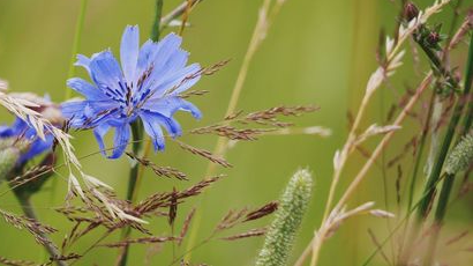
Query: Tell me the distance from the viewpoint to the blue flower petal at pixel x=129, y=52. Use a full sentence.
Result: In camera coordinates, the blue flower petal at pixel x=129, y=52 has a depth of 14.6 inches.
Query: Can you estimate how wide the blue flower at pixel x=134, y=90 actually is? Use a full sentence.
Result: The true width of the blue flower at pixel x=134, y=90 is 1.4 inches.
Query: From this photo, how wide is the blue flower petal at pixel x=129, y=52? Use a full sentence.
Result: The blue flower petal at pixel x=129, y=52 is roughly 0.2 inches across.
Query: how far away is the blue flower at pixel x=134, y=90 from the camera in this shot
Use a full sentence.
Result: The depth at the blue flower at pixel x=134, y=90 is 14.5 inches.
